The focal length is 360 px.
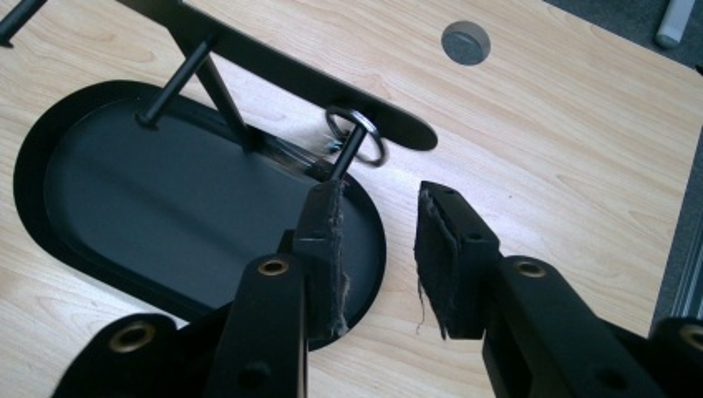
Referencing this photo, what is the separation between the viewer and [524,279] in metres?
0.07

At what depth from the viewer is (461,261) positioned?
77 millimetres

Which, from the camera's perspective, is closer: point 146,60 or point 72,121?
point 72,121

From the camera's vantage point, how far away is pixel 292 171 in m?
0.32

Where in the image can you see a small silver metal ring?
(365, 125)

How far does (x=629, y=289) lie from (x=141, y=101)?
0.47 meters

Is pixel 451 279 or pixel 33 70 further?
pixel 33 70

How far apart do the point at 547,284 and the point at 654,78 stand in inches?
16.82

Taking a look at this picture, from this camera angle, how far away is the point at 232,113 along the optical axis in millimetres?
247

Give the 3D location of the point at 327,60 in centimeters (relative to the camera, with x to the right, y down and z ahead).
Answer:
(-2.1, -13.2, 34.1)

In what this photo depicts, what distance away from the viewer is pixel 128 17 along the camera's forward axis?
1.103ft

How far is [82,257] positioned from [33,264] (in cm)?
3.9

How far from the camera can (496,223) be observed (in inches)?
12.75

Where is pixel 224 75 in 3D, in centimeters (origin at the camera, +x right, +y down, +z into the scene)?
(-11.5, -11.5, 33.0)

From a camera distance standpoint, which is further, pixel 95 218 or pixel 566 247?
pixel 566 247

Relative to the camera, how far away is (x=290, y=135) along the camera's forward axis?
1.065 feet

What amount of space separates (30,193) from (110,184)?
58mm

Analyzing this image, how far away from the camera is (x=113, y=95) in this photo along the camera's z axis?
304 millimetres
